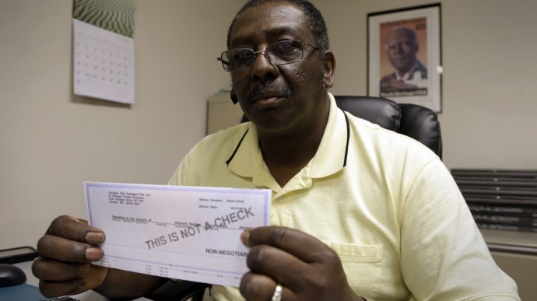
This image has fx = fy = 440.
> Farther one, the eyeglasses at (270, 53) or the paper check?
the eyeglasses
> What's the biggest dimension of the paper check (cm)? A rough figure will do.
20 cm
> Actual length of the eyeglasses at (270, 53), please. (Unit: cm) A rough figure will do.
15 cm
